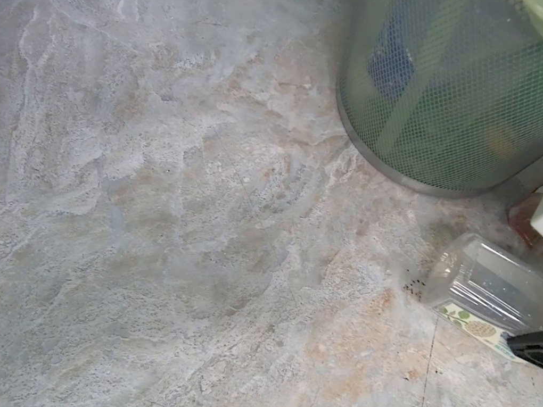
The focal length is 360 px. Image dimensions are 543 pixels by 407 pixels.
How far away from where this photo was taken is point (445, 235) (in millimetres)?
321

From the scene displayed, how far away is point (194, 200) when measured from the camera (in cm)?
32.6

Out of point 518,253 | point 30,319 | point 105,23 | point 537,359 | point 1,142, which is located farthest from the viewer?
point 105,23

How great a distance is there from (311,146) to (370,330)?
6.73 inches

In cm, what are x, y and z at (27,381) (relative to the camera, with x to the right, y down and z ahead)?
(-17.1, 11.9, 26.1)

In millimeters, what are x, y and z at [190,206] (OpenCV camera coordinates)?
(-68, 5, 324)

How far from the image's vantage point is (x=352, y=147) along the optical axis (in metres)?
0.357

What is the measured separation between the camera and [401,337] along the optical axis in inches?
11.07

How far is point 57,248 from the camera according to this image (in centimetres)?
30.4

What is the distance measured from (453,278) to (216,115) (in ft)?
0.837

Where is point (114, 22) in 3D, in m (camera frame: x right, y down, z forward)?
(-0.156, -0.168, 0.406)

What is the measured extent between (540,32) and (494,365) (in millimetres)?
235

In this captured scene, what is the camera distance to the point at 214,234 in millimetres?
314

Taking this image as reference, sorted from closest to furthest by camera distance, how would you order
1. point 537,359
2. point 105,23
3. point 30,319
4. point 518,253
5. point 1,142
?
point 537,359, point 30,319, point 518,253, point 1,142, point 105,23

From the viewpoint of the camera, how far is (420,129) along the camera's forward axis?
281 mm

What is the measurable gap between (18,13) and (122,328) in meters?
0.319

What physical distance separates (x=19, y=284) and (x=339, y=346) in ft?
0.825

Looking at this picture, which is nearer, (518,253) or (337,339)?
(337,339)

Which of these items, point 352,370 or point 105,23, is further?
point 105,23

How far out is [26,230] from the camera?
1.015 feet

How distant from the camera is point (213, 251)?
0.307m

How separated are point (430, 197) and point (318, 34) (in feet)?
0.696

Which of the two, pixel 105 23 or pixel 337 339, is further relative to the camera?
pixel 105 23
